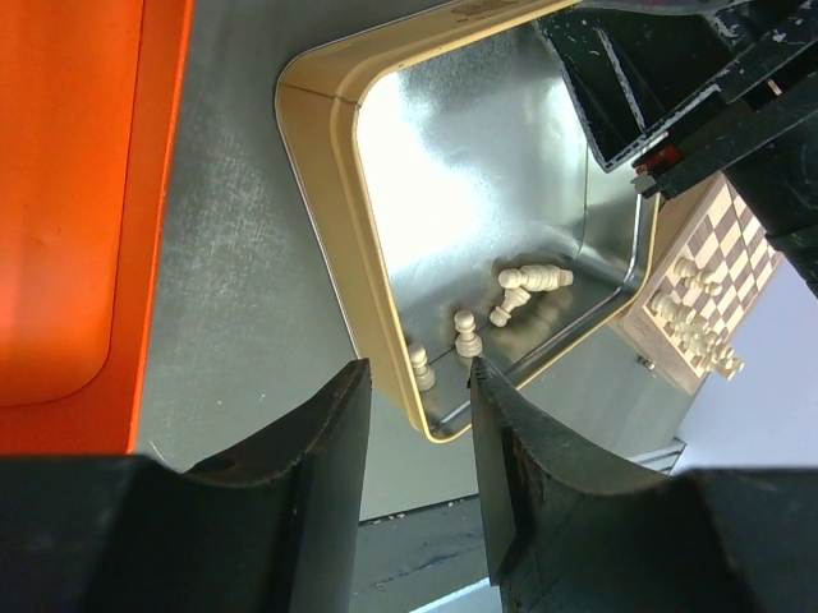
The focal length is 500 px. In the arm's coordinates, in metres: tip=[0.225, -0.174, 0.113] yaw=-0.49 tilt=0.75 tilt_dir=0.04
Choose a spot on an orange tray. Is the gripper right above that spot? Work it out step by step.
Orange tray: pixel (64, 192)
Spot straight below the gripper: (276, 264)
Error right in the picture ~ -0.067 m
Error up in the picture ~ 0.046 m
Picture right, in the arm's axes = (cos(yaw), sin(yaw)) = (cos(-0.49), sin(-0.49)) = (0.882, -0.471)
Picture up, in the arm's axes = (-sin(yaw), cos(yaw)) = (0.471, 0.882)
Move = error right * picture right + error up * picture up = -0.067 * (0.882, -0.471) + 0.046 * (0.471, 0.882) = (-0.037, 0.072) m
Goal = tip + move = (0.225, -0.174) + (-0.037, 0.072) = (0.188, -0.102) m
Distance to move = sqrt((-0.037)**2 + 0.072**2) = 0.081 m
Lined up (within 0.02 m)? 0.081 >= 0.02, so no
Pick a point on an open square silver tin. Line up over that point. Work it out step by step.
Open square silver tin: pixel (315, 192)
Spot straight below the gripper: (276, 264)
Error right in the picture ~ 0.014 m
Error up in the picture ~ 0.033 m
Picture right, in the arm's axes = (cos(yaw), sin(yaw)) = (cos(-0.49), sin(-0.49)) = (0.882, -0.471)
Picture up, in the arm's axes = (-sin(yaw), cos(yaw)) = (0.471, 0.882)
Move = error right * picture right + error up * picture up = 0.014 * (0.882, -0.471) + 0.033 * (0.471, 0.882) = (0.028, 0.023) m
Goal = tip + move = (0.225, -0.174) + (0.028, 0.023) = (0.253, -0.151) m
Distance to move = sqrt(0.028**2 + 0.023**2) = 0.036 m
Lined up to begin with (within 0.02 m)? 0.036 >= 0.02, so no
